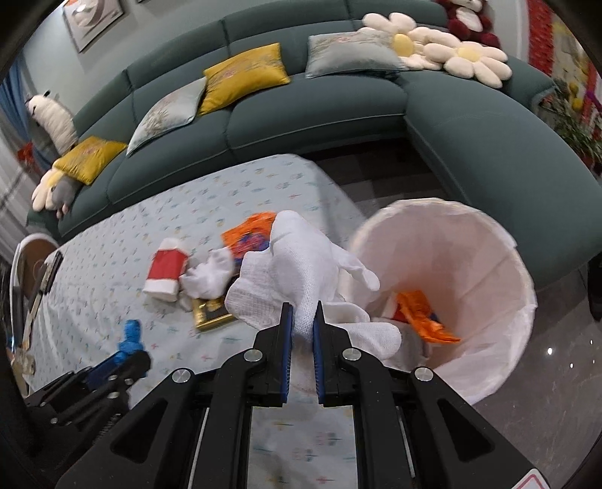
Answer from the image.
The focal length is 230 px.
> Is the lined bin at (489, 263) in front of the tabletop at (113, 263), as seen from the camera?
Yep.
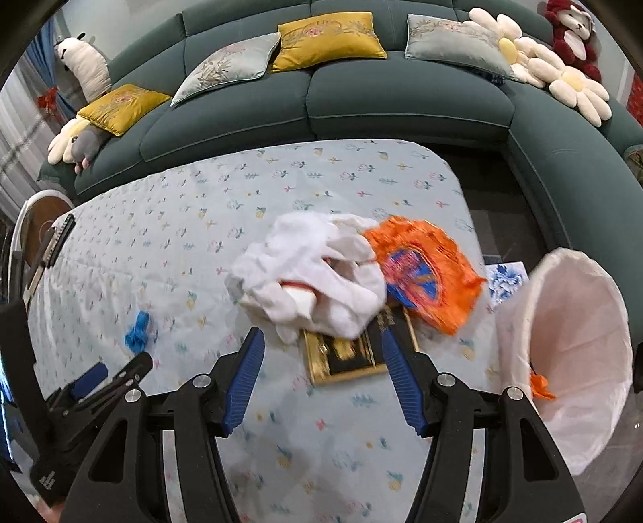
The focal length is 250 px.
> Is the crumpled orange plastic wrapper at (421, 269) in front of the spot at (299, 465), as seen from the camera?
Nope.
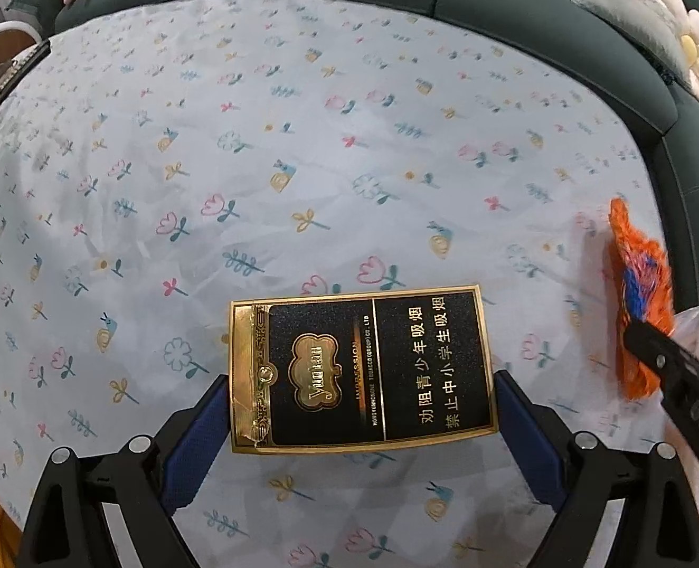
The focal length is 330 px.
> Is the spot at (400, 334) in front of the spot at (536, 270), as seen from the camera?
Yep.
